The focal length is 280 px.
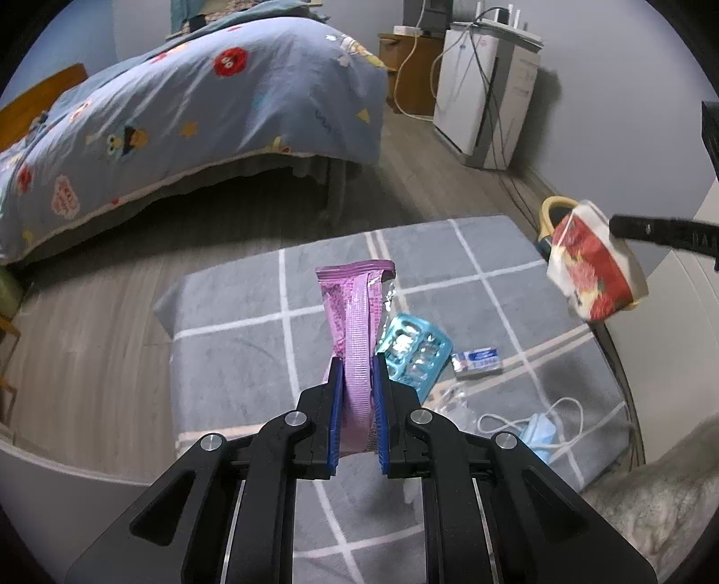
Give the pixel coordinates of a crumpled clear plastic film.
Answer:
[454, 404]

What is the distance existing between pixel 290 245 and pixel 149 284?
1.357ft

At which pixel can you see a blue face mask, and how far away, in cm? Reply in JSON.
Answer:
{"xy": [539, 431], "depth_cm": 19.8}

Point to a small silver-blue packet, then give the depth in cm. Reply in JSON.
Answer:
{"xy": [477, 360], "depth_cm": 26.0}

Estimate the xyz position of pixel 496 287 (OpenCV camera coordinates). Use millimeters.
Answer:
(176, -12, 326)

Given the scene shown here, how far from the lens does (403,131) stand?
115.2cm

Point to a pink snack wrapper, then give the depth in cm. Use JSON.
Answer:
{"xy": [355, 315], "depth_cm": 12.4}

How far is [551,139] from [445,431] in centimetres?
116.4

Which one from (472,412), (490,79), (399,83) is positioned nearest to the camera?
(472,412)

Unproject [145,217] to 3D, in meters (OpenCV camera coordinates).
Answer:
(-0.771, -0.284, 0.745)

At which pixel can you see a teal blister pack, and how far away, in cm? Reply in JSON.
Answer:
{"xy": [418, 355], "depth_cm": 26.6}

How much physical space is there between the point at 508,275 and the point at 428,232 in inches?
5.07

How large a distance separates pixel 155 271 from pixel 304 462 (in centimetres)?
78.8

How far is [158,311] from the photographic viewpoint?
0.324 meters

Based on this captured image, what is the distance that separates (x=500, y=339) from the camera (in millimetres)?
284

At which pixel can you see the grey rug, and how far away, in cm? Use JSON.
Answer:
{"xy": [234, 360], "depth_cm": 26.1}

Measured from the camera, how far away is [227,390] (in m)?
0.241

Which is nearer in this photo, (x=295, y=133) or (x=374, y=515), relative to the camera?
(x=374, y=515)

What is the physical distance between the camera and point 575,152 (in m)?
0.647

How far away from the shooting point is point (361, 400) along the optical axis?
0.351 feet

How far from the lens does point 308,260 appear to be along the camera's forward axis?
0.340 metres

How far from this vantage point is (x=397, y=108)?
51.66 inches

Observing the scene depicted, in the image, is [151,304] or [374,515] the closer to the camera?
[374,515]
